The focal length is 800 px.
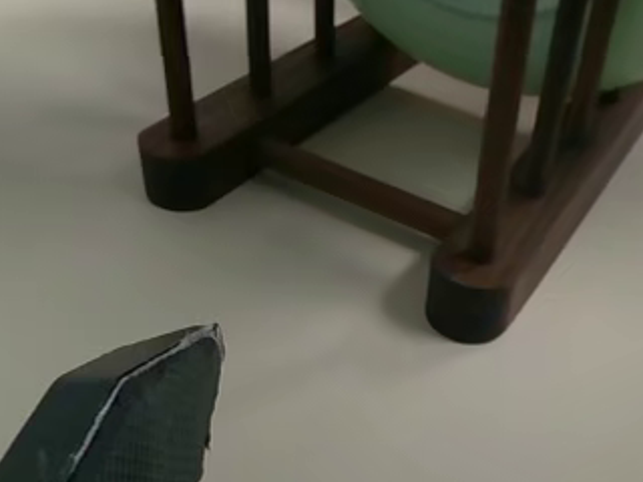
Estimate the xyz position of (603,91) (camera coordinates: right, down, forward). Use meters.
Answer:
(0.101, -0.054, 0.277)

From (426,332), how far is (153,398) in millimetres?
137

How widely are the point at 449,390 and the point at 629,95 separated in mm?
150

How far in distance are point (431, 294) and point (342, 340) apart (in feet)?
0.086

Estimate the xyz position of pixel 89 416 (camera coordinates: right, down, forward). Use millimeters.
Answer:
(-20, 16, 72)

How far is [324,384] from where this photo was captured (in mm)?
196

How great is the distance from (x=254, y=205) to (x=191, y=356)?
0.534ft

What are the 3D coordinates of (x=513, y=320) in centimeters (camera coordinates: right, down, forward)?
(5.3, 2.2, 21.3)

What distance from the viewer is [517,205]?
0.223 metres

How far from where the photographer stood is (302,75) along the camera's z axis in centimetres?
29.2

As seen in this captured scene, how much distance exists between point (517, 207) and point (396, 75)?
12.3cm

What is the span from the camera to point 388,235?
9.59 inches

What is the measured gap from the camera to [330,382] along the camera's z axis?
7.73 inches

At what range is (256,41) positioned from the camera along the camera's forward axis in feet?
0.879

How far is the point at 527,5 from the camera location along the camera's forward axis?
0.172 m

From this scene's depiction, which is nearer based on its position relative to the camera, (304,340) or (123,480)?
(123,480)

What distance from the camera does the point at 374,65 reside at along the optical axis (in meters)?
0.314

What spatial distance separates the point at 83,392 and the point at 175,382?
0.59 inches

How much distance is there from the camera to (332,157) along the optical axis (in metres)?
0.280
